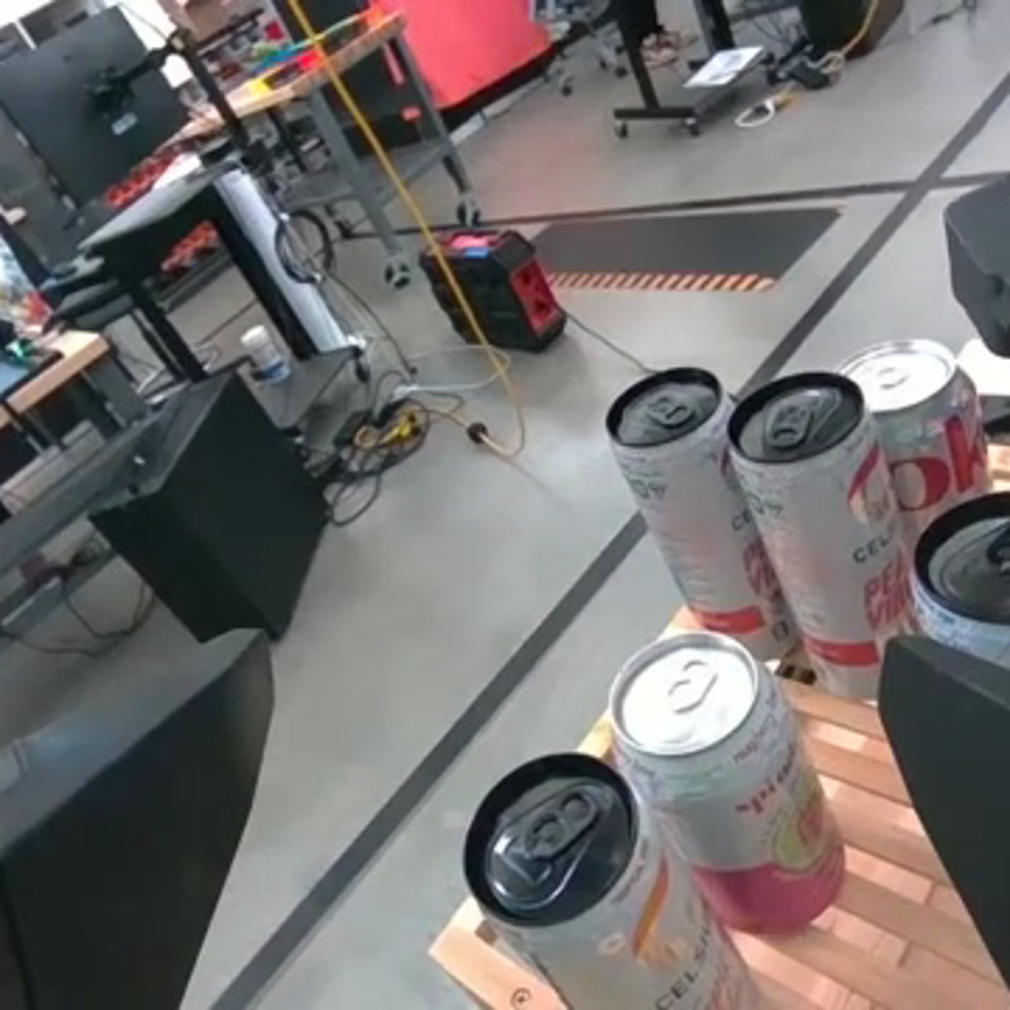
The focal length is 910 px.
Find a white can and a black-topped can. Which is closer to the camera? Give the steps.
White can: pixel (809, 458), depth ≈ 33.9 cm
Black-topped can: pixel (579, 879), depth ≈ 24.6 cm
Depths: 24.6 < 33.9
Closer to the camera: black-topped can
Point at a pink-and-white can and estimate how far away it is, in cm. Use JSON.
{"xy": [716, 761], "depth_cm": 30.0}
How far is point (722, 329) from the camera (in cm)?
275.9
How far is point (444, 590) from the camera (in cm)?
239.9
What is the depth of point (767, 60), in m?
4.146
